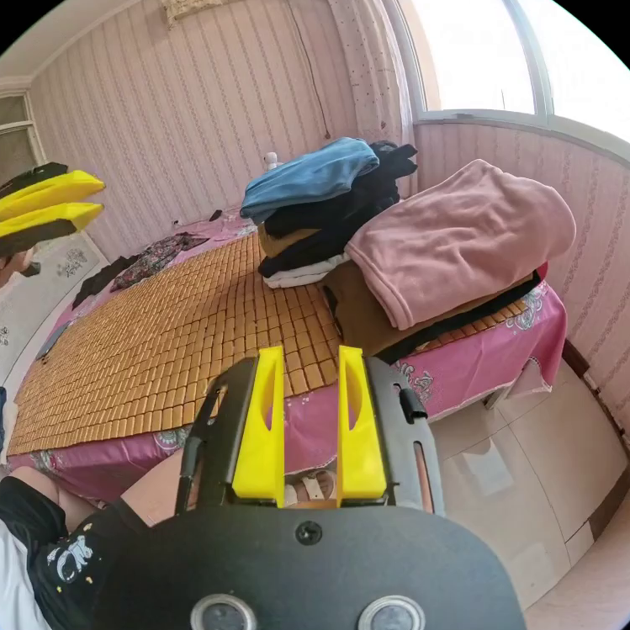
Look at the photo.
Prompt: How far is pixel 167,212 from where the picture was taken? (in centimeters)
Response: I'd estimate 182.5 centimeters.

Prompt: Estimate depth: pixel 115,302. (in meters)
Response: Approximately 0.926 meters.

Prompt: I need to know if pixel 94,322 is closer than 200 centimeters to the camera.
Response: yes

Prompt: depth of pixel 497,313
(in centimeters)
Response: About 35.7 centimeters.

